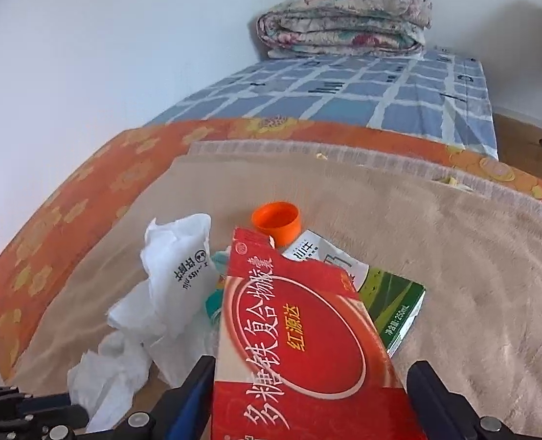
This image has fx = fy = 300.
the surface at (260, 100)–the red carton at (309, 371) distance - 78 cm
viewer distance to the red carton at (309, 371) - 10 cm
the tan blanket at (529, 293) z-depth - 19 cm
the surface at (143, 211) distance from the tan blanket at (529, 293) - 47 cm
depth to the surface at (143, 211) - 40 cm
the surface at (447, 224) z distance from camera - 27 cm
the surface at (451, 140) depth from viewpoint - 46 cm
